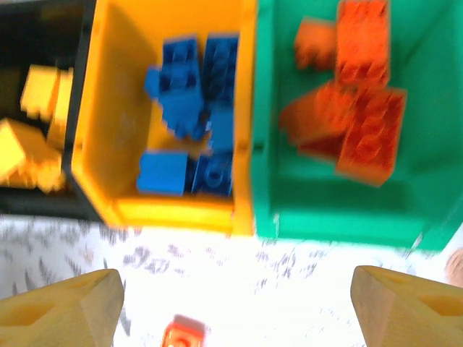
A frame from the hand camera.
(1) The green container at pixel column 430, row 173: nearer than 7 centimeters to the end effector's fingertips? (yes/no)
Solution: No.
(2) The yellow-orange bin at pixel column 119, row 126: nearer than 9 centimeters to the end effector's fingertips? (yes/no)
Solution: No.
